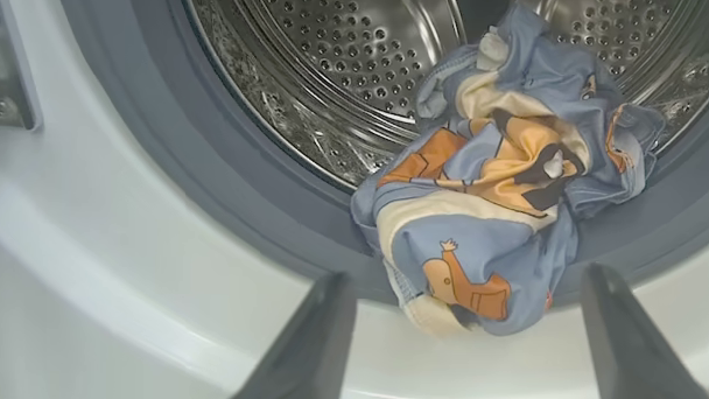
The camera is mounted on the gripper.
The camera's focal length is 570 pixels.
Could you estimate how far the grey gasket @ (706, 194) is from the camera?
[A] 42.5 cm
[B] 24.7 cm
B

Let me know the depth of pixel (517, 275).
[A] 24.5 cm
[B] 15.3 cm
A

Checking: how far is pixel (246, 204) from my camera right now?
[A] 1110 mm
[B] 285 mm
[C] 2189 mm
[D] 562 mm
B

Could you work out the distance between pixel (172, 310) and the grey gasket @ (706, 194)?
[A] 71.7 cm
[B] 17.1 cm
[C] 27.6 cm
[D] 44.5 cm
C

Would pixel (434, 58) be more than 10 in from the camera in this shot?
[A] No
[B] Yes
B

